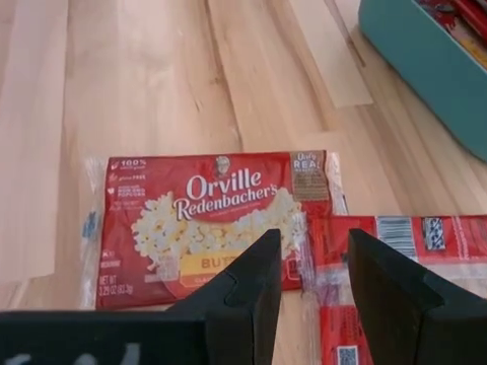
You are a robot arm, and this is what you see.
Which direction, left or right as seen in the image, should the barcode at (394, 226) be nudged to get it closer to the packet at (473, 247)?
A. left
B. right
B.
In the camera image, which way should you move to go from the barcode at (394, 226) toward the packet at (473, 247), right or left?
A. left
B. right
B.
